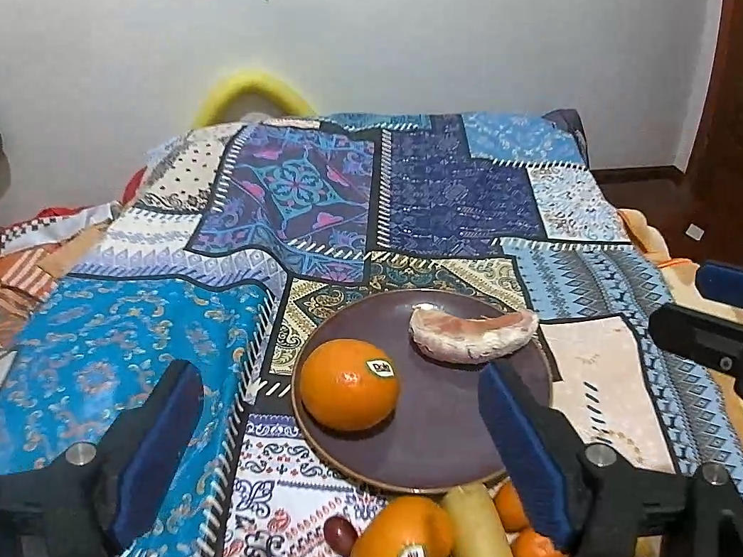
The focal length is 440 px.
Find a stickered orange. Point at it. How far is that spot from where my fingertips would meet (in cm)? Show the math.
Where the fingertips would meet: at (341, 364), depth ≈ 13.1 cm
Stickered orange: at (350, 384), depth ≈ 26.5 cm
Forward = object depth - fingertip depth = 26.5 - 13.1 = 13.4 cm
Right of the fingertips ≈ 0.6 cm
Down from the fingertips ≈ 4.8 cm
Total distance = √(forward² + right² + down²) = √(13.4² + 0.6² + 4.8²) = 14.2 cm
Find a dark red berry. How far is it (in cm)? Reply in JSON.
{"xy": [339, 532], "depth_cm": 22.2}
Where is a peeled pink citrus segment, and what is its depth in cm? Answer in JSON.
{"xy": [473, 334], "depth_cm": 32.9}
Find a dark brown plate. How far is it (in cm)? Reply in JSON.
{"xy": [433, 445], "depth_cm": 27.6}
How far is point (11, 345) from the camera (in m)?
0.296
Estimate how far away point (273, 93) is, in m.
1.261
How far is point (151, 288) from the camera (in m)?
0.372
